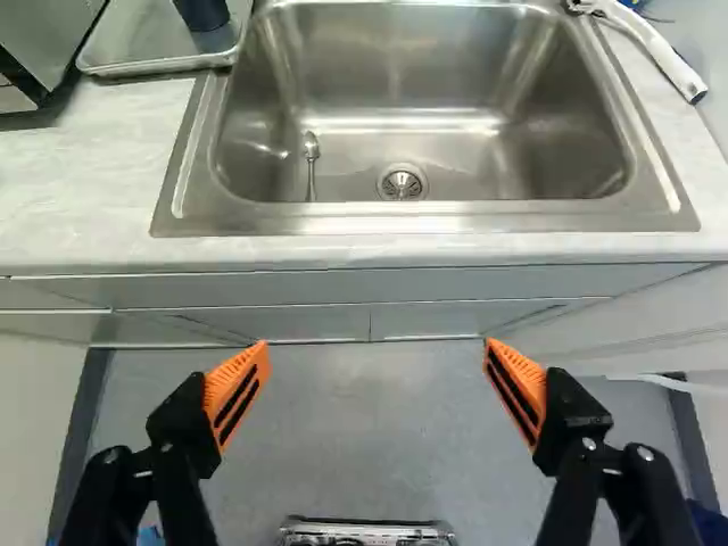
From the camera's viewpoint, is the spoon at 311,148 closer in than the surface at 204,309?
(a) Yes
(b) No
b
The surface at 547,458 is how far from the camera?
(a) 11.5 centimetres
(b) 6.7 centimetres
a
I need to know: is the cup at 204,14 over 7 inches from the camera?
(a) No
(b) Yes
b
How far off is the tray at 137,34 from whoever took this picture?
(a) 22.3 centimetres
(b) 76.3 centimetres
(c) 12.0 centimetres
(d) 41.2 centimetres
d
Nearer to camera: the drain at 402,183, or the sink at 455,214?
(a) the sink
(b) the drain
a
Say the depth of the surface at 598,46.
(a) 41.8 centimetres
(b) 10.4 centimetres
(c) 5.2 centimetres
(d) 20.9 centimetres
a
